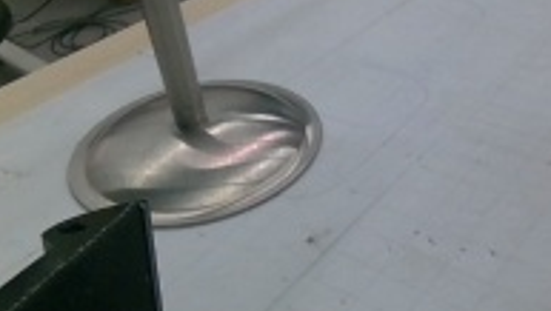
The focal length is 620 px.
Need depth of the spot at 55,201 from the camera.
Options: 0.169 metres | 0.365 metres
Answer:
0.365 metres
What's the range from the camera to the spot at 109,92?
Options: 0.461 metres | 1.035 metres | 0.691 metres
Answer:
0.461 metres
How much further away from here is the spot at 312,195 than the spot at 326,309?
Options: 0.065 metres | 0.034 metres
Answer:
0.065 metres
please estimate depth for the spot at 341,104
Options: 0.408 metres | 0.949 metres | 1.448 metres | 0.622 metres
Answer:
0.408 metres
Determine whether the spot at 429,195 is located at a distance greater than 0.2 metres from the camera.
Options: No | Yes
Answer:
Yes
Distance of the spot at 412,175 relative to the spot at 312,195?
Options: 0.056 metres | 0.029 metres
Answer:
0.056 metres
